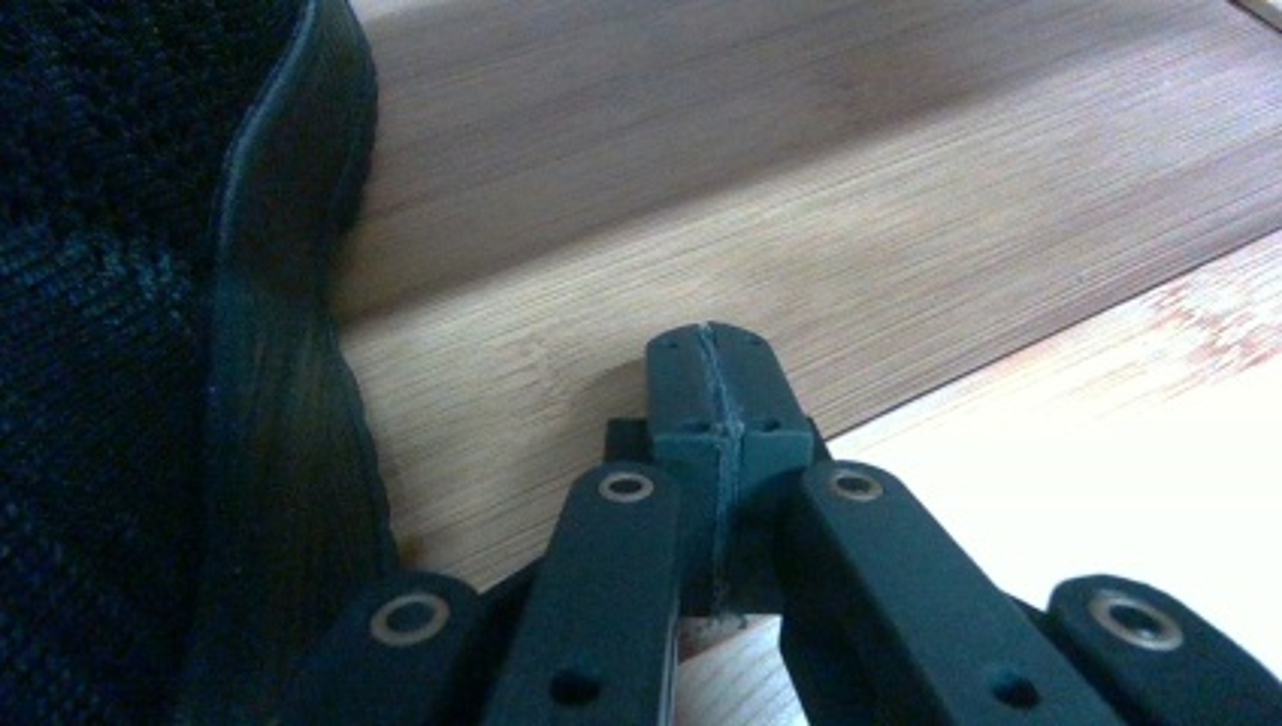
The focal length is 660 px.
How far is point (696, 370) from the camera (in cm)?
9.0
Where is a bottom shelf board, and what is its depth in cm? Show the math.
Position in the image: (757, 195)
Edges: (340, 293), (1138, 293)
Apparent size = 1138 - 340 = 798 px
Actual size: about 15.7 cm
Depth = focal length * actual size / apparent size = 660 * 15.7 / 798 = 13.0 cm
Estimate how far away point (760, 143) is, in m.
0.147
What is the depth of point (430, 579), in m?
0.061
